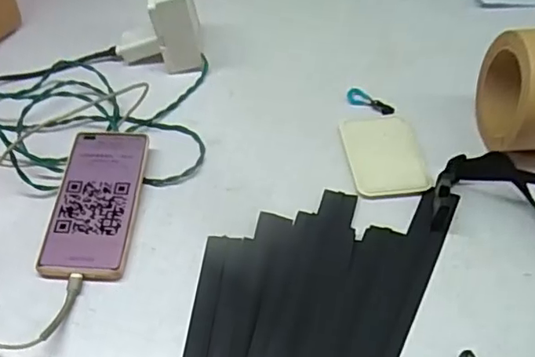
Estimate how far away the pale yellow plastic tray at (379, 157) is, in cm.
52.9
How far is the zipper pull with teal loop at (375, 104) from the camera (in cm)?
58.0
